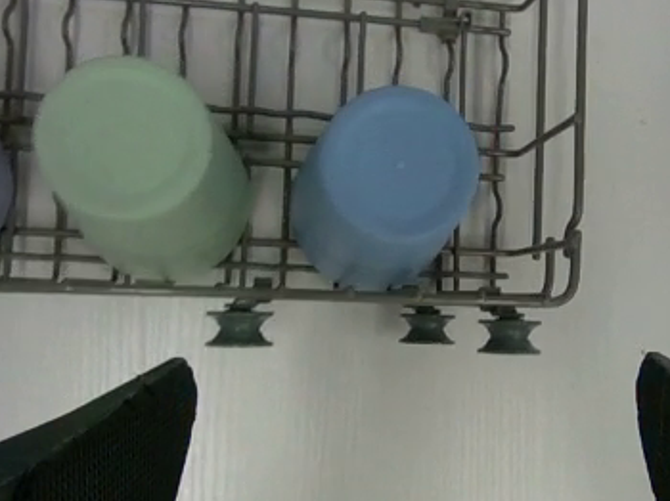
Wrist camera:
- Would pushing the blue cup at (387,184) away from the green cup at (140,165) send it rightward in this image?
- Yes
- Imagine a barrier running down the left edge of the frame. Which would be nearer to it sideways, the green cup at (140,165) or the blue cup at (387,184)?
- The green cup
